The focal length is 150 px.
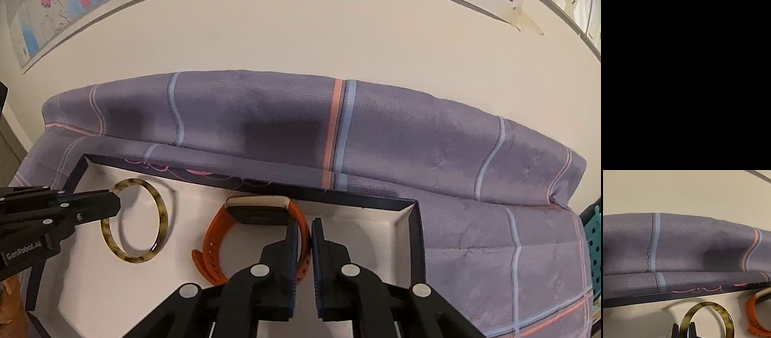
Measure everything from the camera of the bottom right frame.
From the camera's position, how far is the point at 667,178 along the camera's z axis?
161 millimetres

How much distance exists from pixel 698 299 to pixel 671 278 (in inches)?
1.61

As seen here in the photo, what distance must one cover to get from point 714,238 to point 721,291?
0.089m

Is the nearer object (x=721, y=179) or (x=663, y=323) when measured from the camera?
(x=663, y=323)

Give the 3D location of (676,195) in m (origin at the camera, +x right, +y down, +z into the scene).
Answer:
(-0.012, -0.076, 0.181)

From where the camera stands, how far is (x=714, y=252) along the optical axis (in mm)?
231

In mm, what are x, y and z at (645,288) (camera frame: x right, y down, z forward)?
(-44, 35, 150)

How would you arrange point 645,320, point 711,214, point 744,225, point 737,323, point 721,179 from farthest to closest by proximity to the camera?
point 744,225, point 711,214, point 721,179, point 737,323, point 645,320

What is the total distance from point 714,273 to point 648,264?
0.312 ft

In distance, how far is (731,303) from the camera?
167 millimetres

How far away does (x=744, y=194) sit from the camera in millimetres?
200

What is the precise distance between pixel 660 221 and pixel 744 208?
132 millimetres

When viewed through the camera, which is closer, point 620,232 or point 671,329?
point 671,329

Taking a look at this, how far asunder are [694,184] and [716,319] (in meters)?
0.163

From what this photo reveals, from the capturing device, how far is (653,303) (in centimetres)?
14.1

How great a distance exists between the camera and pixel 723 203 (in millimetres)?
205

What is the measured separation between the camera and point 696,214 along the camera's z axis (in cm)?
20.7

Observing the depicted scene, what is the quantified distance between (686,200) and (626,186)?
0.077 meters

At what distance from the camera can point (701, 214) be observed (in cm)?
21.0

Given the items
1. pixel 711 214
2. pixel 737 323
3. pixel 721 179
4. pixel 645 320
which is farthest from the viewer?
pixel 711 214

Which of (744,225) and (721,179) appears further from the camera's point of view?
(744,225)

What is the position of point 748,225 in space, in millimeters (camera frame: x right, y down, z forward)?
(107, -55, 244)

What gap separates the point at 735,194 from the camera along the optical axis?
19.7 cm
